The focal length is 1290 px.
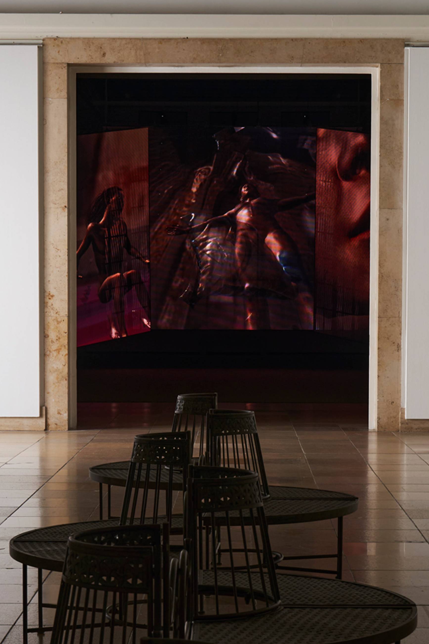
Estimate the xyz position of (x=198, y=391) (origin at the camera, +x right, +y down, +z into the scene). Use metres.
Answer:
(-0.24, 1.02, 18.74)

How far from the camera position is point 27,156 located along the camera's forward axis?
14197mm

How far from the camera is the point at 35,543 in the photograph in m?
5.09

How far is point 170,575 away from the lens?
3251 millimetres

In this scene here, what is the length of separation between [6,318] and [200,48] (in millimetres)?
3607

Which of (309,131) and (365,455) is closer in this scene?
(365,455)

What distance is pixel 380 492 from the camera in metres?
9.84

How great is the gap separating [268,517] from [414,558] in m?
2.17

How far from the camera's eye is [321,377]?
19883mm

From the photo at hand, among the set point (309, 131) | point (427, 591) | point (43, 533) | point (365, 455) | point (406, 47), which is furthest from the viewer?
point (309, 131)

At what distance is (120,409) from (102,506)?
8616mm

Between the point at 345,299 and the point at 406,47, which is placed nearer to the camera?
the point at 406,47

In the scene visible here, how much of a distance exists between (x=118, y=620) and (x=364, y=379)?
576 inches

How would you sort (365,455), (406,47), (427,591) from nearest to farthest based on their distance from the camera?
(427,591), (365,455), (406,47)

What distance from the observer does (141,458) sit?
529 centimetres

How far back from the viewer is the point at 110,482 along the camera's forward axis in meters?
6.53

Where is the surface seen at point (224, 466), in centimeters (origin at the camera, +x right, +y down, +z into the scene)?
(4, 63, 554)

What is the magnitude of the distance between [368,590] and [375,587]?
0.87 ft

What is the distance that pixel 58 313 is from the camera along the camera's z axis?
14.2m

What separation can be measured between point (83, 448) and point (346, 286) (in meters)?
7.65

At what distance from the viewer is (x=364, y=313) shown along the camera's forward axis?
63.5ft

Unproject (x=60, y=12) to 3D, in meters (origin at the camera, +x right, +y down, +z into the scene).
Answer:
(-1.67, -3.33, 14.23)
